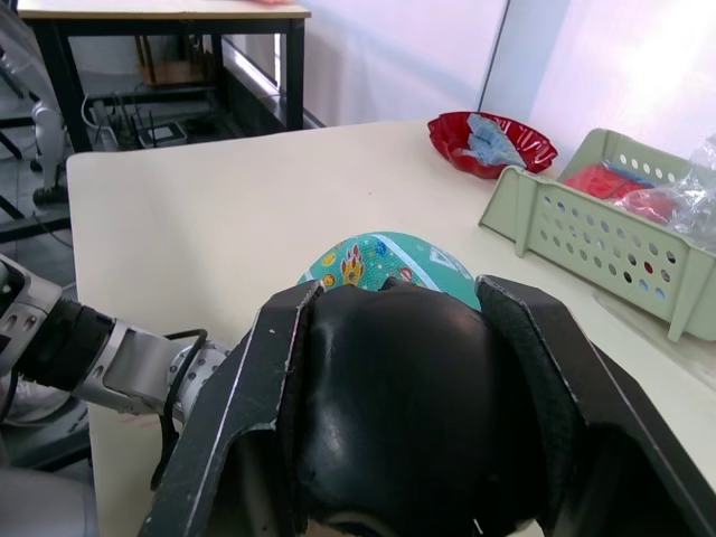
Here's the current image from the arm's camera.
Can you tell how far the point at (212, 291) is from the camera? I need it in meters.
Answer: 0.492 meters
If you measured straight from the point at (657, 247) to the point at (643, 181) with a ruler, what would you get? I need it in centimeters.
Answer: 21.4 centimeters
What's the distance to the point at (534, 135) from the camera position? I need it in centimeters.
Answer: 81.7 centimeters
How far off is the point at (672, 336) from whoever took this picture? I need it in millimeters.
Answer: 487 millimeters
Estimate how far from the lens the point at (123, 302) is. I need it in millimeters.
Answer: 468 millimeters
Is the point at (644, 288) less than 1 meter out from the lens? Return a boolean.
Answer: true
